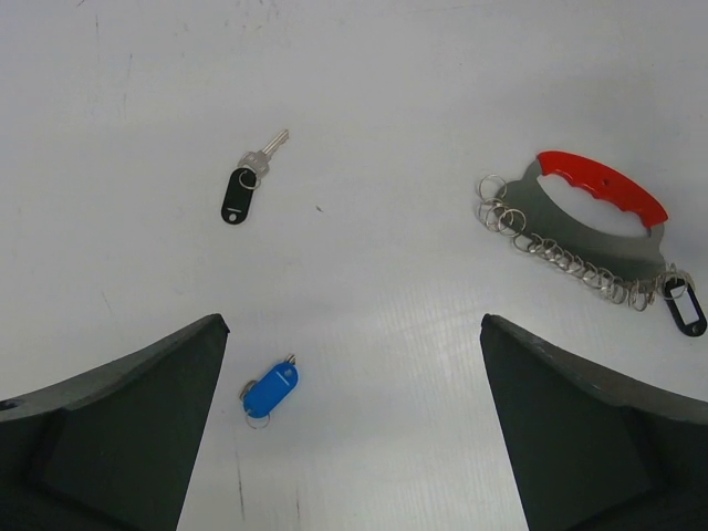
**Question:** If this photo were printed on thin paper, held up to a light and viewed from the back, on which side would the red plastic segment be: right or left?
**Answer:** left

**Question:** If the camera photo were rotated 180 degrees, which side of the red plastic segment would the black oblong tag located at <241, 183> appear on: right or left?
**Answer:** right

